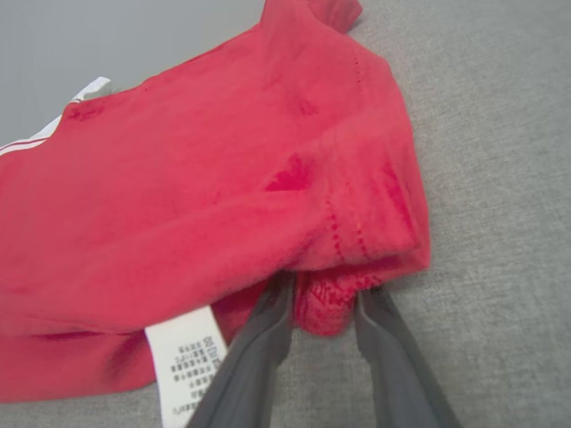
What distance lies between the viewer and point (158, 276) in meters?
0.104

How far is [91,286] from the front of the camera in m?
0.116

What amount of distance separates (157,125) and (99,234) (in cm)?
7.7

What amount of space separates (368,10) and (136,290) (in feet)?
0.653

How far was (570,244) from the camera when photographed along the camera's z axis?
7.4 cm

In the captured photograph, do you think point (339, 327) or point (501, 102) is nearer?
point (339, 327)

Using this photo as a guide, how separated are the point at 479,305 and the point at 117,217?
0.166m

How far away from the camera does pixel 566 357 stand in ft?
0.203

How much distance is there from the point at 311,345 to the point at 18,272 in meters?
0.179

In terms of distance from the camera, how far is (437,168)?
105mm

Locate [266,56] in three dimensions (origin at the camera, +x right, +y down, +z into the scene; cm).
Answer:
(-1.0, -8.9, 18.7)

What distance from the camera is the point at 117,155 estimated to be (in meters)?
0.203

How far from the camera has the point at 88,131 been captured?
251mm

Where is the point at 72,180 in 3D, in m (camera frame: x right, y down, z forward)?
(-0.132, -0.020, 0.210)

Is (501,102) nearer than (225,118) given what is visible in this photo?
Yes

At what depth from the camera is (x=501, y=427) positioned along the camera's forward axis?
0.061 m

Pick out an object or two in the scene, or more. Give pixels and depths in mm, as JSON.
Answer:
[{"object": "label", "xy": [186, 361], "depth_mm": 87}, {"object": "garment", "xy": [199, 196], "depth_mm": 146}]

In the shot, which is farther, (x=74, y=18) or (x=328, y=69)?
(x=74, y=18)
